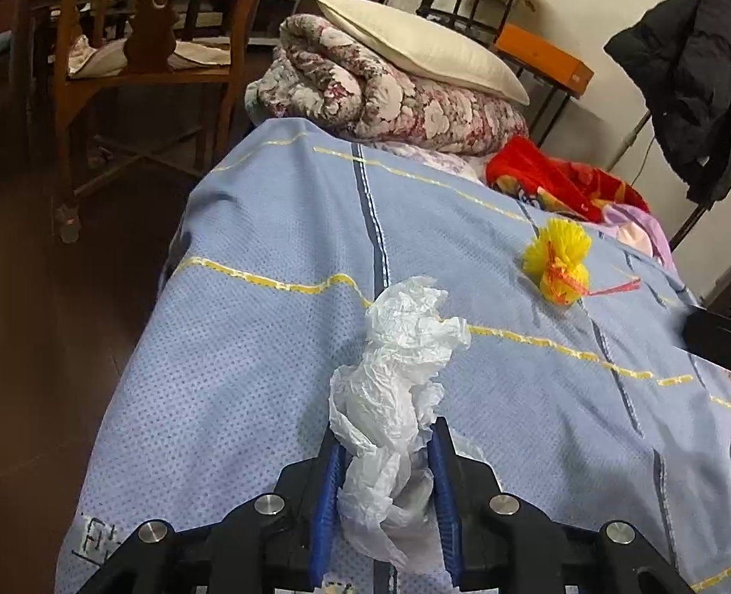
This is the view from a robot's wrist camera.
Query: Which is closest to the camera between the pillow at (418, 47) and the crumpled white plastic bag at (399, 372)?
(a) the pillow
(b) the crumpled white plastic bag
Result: (b) the crumpled white plastic bag
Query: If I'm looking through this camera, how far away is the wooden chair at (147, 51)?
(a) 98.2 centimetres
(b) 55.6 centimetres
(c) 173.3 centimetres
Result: (b) 55.6 centimetres
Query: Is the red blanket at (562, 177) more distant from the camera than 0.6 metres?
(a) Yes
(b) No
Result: (a) Yes
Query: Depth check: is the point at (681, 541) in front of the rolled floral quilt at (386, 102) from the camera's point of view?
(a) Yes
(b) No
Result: (a) Yes
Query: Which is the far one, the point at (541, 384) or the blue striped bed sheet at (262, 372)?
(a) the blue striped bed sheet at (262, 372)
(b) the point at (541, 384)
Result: (b) the point at (541, 384)
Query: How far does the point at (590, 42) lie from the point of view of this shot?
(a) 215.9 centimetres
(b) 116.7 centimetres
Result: (b) 116.7 centimetres
